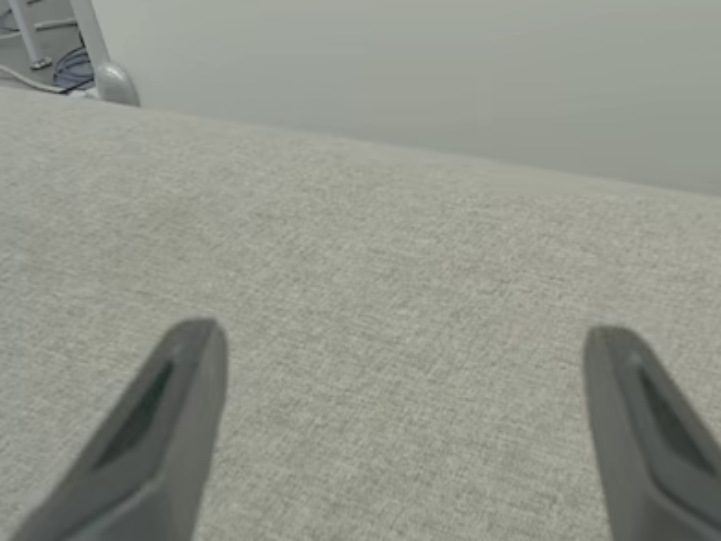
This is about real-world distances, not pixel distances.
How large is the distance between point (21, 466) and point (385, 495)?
0.333 ft

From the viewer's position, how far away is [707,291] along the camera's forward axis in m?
0.273

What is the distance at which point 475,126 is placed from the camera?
2.073 feet

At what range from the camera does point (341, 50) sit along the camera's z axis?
657 mm

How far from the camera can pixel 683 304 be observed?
0.269 m

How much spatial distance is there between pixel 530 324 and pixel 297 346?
0.070m

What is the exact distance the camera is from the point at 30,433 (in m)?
0.255

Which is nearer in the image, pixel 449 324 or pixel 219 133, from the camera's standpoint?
pixel 449 324

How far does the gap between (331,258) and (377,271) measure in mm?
18

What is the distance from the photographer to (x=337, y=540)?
0.212 metres

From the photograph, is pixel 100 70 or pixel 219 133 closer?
pixel 219 133

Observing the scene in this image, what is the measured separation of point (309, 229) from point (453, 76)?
12.72 inches

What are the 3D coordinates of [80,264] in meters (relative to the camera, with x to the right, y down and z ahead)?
(-0.100, -0.002, 0.325)

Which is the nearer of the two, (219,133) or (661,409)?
(661,409)

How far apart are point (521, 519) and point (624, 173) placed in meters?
0.418

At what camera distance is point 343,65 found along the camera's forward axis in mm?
664

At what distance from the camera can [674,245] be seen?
298mm

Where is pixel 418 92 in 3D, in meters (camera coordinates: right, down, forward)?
(0.042, -0.126, 0.642)

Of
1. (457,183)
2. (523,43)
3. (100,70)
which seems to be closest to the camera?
(457,183)

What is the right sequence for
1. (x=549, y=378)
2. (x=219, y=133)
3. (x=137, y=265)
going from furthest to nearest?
(x=219, y=133) > (x=137, y=265) > (x=549, y=378)

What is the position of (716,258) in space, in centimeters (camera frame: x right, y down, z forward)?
(11.5, -0.4, 29.0)

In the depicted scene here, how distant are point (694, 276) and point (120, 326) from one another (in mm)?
182

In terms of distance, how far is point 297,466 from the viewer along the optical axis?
0.232 meters
